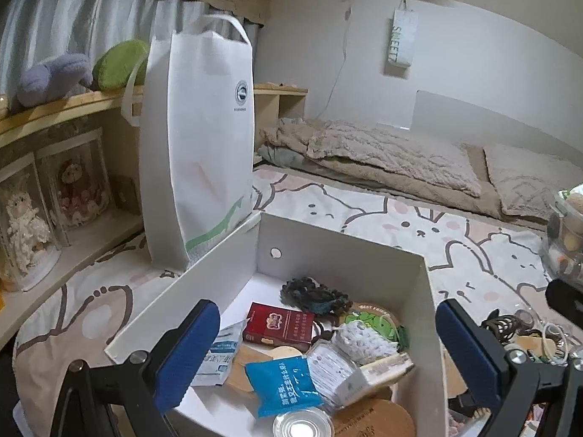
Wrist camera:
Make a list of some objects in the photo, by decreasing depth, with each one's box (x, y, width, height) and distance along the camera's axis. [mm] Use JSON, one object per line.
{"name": "white paper bag", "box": [388, 9, 30, 59], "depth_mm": 869}
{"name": "white paper bag", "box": [122, 14, 132, 258], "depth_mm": 321}
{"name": "dark red box", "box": [243, 302, 72, 50], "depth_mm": 312}
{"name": "white crocheted item", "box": [333, 320, 65, 46], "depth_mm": 282}
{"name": "blue packet", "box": [245, 356, 78, 62], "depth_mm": 216}

